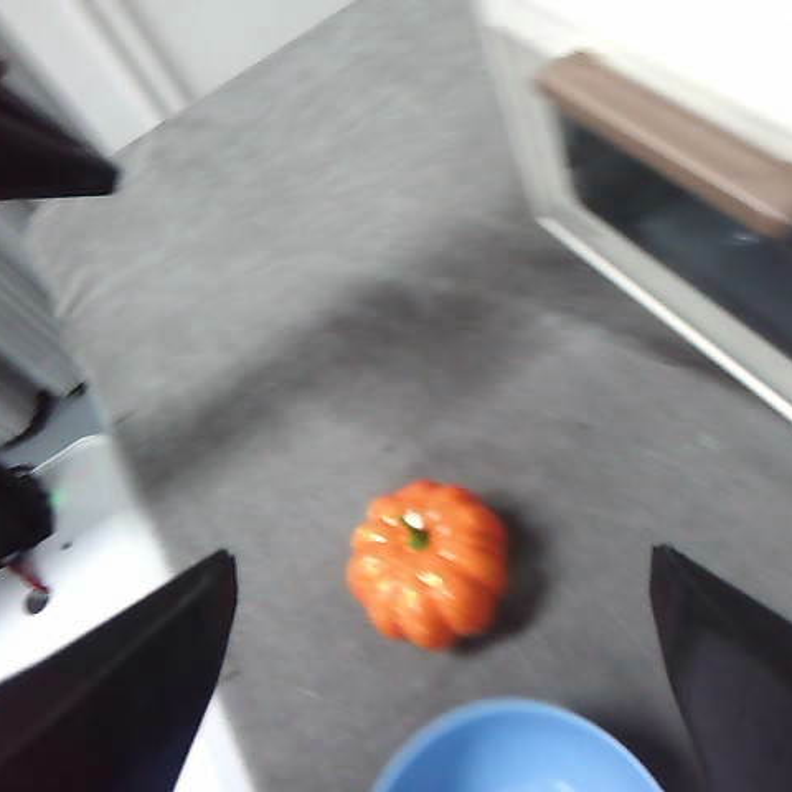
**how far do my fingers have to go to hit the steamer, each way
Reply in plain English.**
9.7 cm right, 4.7 cm up and 16.0 cm forward, relative to the hand.

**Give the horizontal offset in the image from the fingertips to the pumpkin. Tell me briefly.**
Approximately 0.8 cm left.

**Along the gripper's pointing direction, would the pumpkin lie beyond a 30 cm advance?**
Nope.

